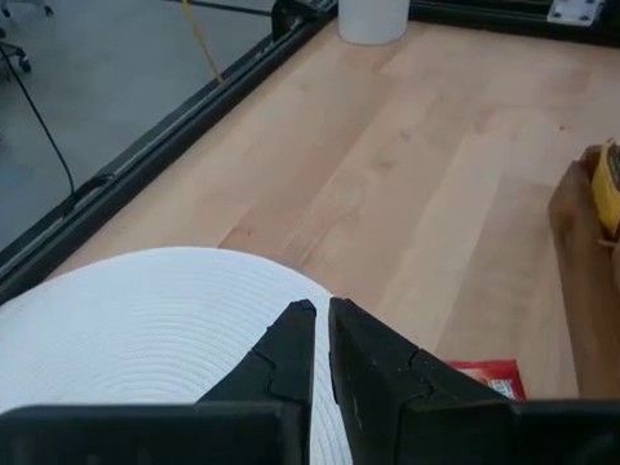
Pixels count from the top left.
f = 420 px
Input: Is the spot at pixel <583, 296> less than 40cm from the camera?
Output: yep
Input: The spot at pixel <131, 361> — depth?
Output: About 28.0cm.
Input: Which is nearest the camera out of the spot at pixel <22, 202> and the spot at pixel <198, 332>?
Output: The spot at pixel <198, 332> is nearer the lens.
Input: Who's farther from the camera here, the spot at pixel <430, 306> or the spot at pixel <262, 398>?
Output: The spot at pixel <430, 306>, by depth.
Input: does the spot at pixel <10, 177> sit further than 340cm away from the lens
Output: nope
